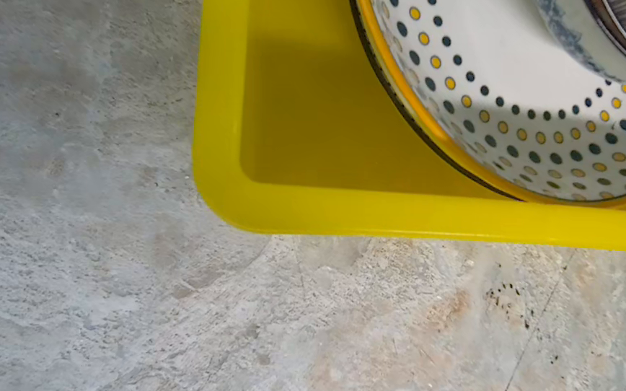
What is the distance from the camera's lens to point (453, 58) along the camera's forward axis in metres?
0.21

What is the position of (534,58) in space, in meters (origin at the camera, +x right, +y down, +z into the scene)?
(0.105, -0.061, 0.219)

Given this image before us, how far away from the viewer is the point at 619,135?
22.1cm

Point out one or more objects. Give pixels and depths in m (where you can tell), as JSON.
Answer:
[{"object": "dotted plate", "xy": [466, 22], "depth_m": 0.214}, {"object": "yellow bin", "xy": [303, 126]}]

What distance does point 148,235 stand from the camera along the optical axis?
22.6 centimetres

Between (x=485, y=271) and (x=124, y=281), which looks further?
(x=485, y=271)

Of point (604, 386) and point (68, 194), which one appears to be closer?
point (68, 194)

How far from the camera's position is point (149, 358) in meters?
0.22

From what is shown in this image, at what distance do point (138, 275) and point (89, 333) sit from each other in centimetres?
2.8

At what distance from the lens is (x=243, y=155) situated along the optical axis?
0.14 metres

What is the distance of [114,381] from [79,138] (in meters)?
0.10

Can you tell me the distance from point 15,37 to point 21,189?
58 millimetres

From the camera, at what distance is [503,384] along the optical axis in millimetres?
243

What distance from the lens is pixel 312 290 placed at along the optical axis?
0.23 m

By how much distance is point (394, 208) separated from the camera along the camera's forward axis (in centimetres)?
14.1

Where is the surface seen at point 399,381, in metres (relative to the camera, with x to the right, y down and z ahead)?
(0.044, 0.088, 0.236)

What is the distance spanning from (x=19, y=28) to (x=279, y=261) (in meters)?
0.14

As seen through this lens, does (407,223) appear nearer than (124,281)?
Yes
